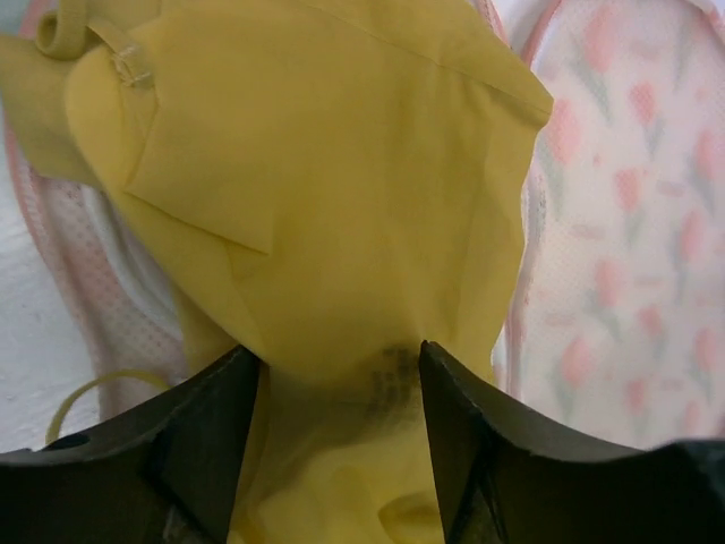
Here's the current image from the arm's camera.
Q1. Is point (22, 210) or is point (587, 143) the farther one from the camera?
A1. point (587, 143)

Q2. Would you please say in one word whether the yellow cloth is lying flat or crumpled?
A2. Crumpled

Q3. Distance of point (547, 245) relative to point (587, 143)? Say it as you would aloud.
A3. two inches

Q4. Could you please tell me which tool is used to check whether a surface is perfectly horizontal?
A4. A spirit level

Q5. depth check: point (448, 96) vs the spot near (634, 226), which is farther
A5. the spot near (634, 226)

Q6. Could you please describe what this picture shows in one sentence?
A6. Two black gripper fingers are over a mustard-yellow piece of fabric, which lies on top of pale mesh-like items with pink edging, one of them printed with pink tulips.

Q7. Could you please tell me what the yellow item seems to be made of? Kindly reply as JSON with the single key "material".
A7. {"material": "fabric"}

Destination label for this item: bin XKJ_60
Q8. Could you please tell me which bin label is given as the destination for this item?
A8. Bin XKJ_60

Q9. Between point (448, 96) and the spot near (634, 226), what's the distance? Say it as you would aloud.
A9. six inches

